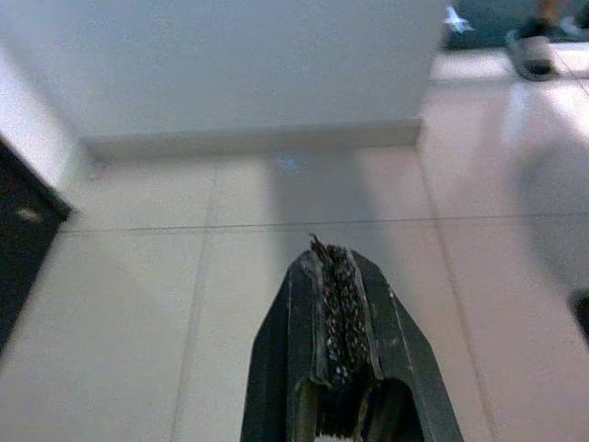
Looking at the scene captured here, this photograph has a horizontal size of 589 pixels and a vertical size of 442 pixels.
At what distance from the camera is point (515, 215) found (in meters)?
0.87

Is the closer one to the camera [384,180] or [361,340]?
[361,340]

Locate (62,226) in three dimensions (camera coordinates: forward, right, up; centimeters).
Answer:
(100.0, -62.7, -2.5)

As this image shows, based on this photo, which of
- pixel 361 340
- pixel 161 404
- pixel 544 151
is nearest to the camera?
pixel 361 340

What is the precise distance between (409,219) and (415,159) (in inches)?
8.20

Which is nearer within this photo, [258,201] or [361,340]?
[361,340]

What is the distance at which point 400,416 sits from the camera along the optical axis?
0.07 metres

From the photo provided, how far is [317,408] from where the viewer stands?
0.218ft

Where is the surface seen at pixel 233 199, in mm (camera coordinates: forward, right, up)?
(1016, -167, 47)

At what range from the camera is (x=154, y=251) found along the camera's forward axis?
938 mm

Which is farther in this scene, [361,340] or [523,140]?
[523,140]

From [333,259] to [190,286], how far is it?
819mm

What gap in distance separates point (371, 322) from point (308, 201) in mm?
899

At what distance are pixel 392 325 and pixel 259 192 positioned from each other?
0.95 metres

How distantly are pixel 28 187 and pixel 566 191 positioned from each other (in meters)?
1.29

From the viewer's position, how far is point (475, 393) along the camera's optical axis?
2.230 ft

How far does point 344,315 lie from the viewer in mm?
76

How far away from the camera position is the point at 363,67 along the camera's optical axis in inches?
34.87

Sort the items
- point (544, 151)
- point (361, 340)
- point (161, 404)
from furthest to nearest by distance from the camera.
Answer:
point (544, 151), point (161, 404), point (361, 340)

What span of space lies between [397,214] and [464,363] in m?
0.36

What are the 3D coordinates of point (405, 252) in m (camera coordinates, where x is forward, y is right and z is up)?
(0.853, 0.253, -0.082)

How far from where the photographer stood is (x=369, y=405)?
0.07 meters

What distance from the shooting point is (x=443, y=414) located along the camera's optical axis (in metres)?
0.07
